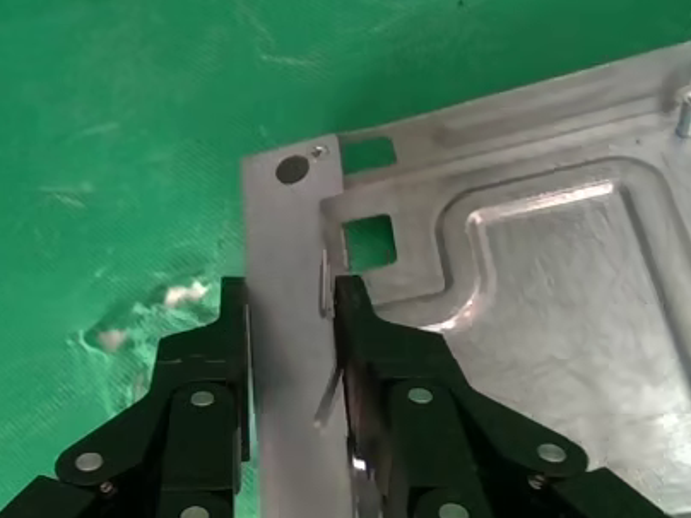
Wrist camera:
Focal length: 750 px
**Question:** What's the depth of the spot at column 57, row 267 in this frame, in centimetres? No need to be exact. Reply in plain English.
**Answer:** The depth of the spot at column 57, row 267 is 23 cm.

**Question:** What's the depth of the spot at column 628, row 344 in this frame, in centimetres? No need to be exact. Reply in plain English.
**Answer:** The depth of the spot at column 628, row 344 is 18 cm.

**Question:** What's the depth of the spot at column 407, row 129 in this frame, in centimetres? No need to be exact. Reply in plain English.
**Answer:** The depth of the spot at column 407, row 129 is 20 cm.

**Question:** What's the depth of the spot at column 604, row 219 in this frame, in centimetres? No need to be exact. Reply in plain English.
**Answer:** The depth of the spot at column 604, row 219 is 19 cm.

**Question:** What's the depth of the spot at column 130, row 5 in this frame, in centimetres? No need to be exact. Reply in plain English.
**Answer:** The depth of the spot at column 130, row 5 is 24 cm.

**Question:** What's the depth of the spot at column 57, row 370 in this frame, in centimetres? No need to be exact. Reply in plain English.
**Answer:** The depth of the spot at column 57, row 370 is 22 cm.

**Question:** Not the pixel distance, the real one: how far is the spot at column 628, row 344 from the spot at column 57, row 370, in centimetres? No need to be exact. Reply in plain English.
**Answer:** As the crow flies, the spot at column 628, row 344 to the spot at column 57, row 370 is 16 cm.

